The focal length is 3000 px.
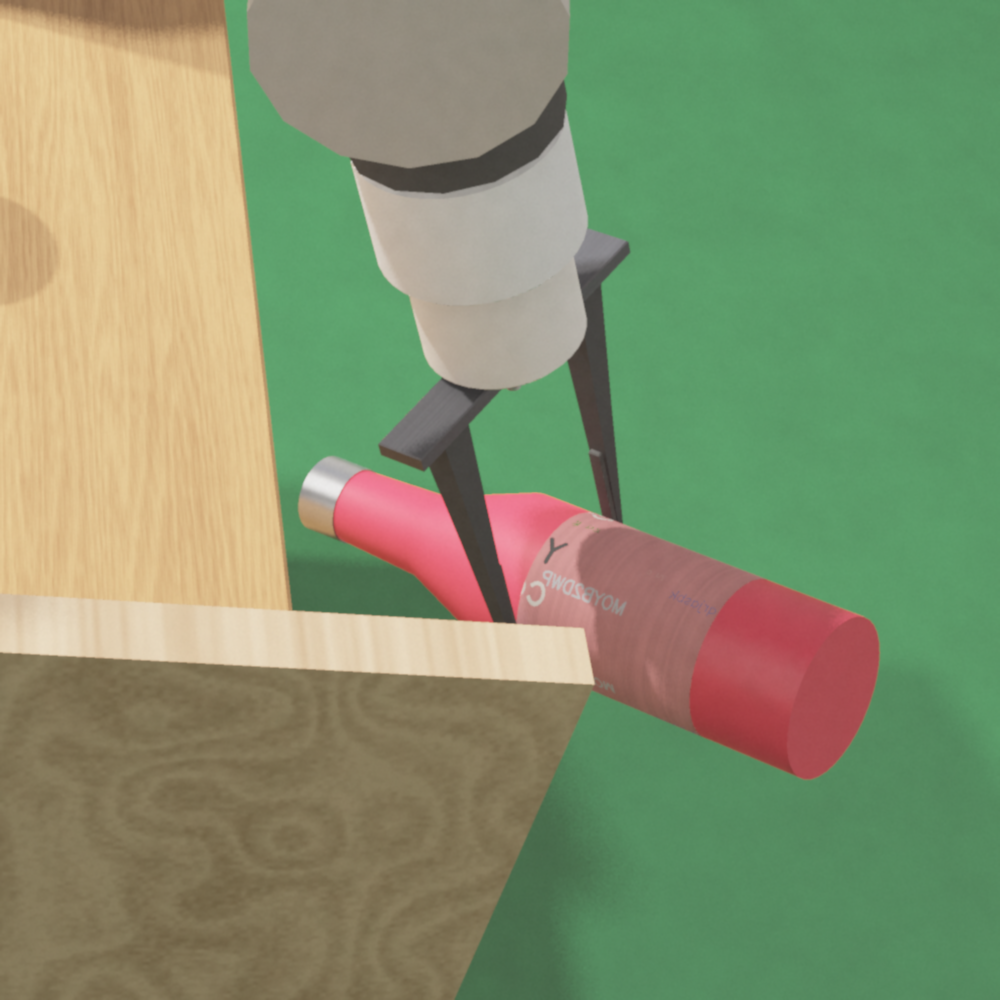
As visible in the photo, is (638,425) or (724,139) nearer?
(638,425)

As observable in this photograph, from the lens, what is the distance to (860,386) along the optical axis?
2329mm

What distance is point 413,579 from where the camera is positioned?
2078 millimetres

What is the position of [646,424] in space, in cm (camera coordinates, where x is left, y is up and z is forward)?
(-10.9, 5.6, 224.0)

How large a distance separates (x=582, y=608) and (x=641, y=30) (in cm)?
156.8

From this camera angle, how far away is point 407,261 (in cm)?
95.4

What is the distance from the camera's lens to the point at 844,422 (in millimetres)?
2297

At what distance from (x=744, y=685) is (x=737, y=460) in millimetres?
1223

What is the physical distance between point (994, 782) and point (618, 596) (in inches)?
42.96

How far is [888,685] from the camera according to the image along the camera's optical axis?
2125mm

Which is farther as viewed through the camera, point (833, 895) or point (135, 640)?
point (833, 895)

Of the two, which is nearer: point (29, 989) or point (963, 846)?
point (29, 989)

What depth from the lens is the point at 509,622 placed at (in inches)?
42.04

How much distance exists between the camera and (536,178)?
93.5 cm

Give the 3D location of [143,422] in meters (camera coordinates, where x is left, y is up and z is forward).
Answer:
(0.145, 0.032, 1.221)

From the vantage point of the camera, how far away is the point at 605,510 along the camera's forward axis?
3.622 feet

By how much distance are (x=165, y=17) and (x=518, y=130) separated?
54.0cm
